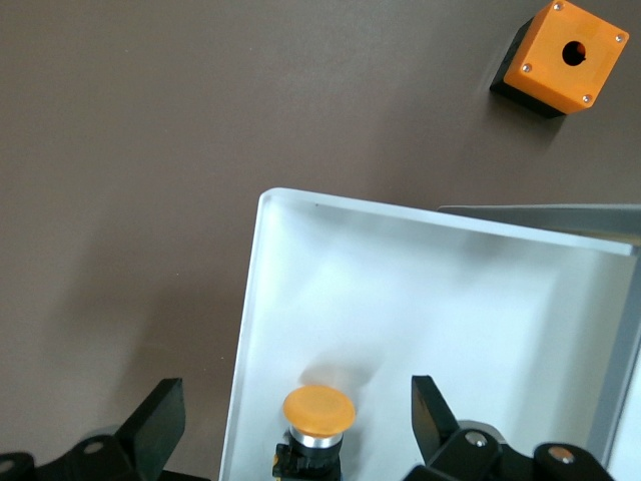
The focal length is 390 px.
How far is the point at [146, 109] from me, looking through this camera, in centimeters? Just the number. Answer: 40.8
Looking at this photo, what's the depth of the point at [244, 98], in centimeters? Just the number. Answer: 40.8
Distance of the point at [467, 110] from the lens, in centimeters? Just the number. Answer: 41.1
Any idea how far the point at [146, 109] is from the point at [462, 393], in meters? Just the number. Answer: 0.397
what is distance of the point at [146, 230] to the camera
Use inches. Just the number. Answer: 16.7
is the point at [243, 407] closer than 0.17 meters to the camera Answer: no
